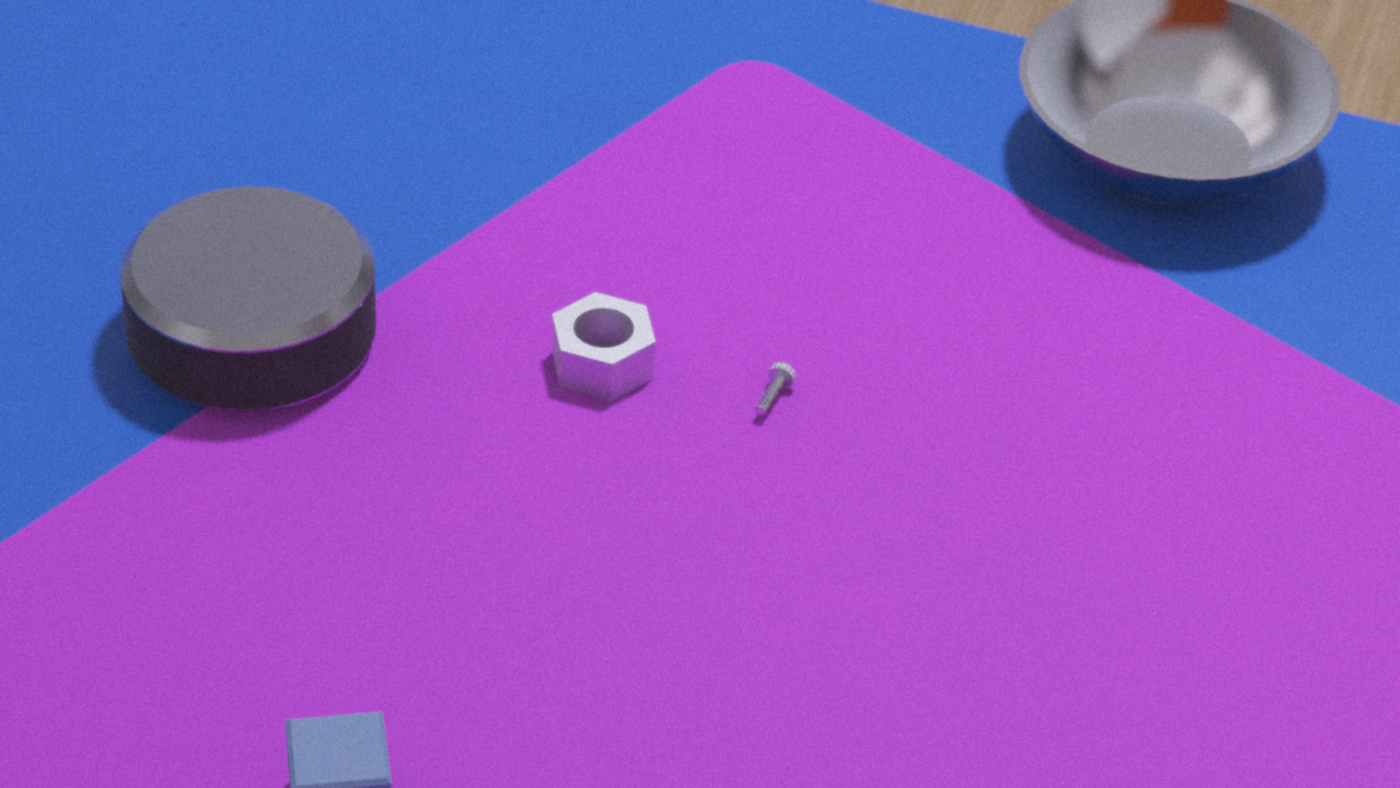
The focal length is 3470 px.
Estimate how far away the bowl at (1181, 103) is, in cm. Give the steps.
True size ≈ 11.4 cm
Endpoints: (1028, 103), (1339, 103)
Size in pixels = 1339 - 1028 = 311 px
Depth = focal length × true size / size in pixels = 3470 × 11.4 / 311 = 127.2 cm
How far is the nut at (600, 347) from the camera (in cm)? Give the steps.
True size ≈ 3.4 cm
Endpoints: (552, 347), (654, 347)
Size in pixels = 654 - 552 = 102 px
Depth = focal length × true size / size in pixels = 3470 × 3.4 / 102 = 115.7 cm
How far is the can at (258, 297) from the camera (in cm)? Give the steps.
True size ≈ 8.4 cm
Endpoints: (123, 310), (375, 287)
Size in pixels = √((375 - 123)² + (310 - 287)²) = 253 px
Depth = focal length × true size / size in pixels = 3470 × 8.4 / 253 = 115.2 cm
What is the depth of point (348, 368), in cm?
116.5
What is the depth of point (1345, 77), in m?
2.57
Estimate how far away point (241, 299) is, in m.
1.15
